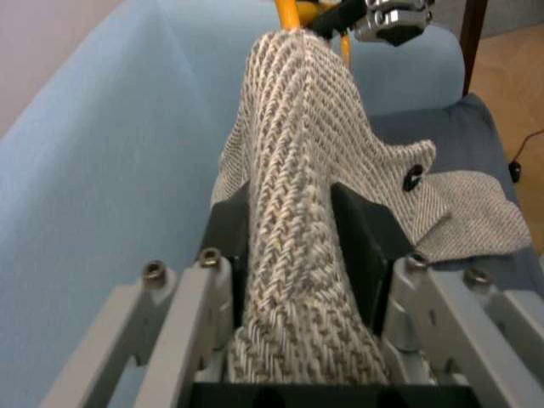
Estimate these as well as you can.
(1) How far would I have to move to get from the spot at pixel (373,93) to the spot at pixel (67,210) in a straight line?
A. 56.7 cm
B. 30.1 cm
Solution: A.
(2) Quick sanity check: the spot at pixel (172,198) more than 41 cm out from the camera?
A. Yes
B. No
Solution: A.
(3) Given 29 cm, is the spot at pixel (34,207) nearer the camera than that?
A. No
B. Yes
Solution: A.
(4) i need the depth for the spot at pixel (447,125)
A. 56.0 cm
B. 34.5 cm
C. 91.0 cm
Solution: A.
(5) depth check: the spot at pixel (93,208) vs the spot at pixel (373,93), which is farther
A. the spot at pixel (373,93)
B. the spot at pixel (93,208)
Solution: A.
